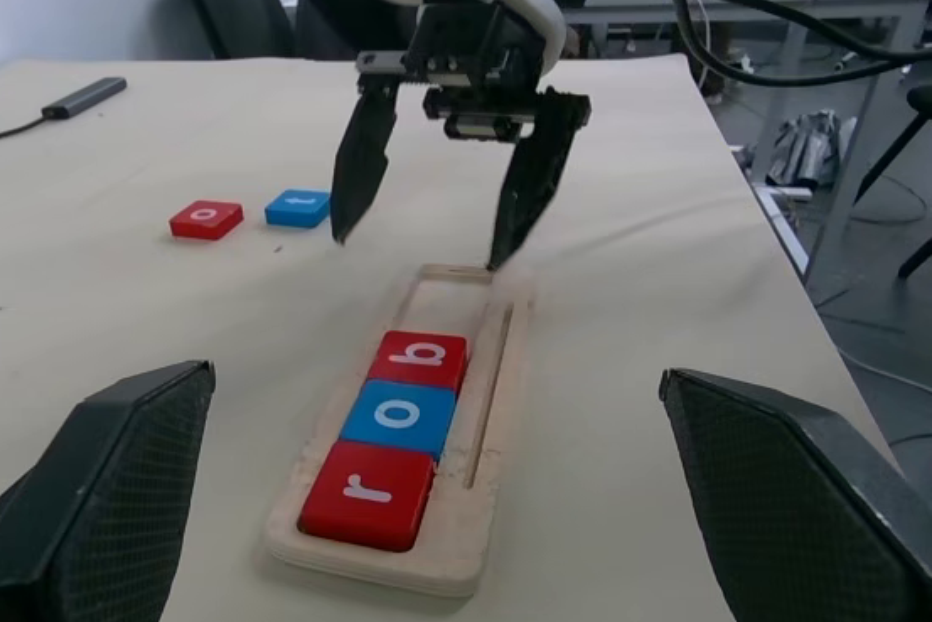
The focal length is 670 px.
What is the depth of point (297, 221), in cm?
36.4
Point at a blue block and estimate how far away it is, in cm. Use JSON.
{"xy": [395, 415], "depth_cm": 21.3}
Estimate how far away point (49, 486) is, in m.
0.064
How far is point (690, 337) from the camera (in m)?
0.261
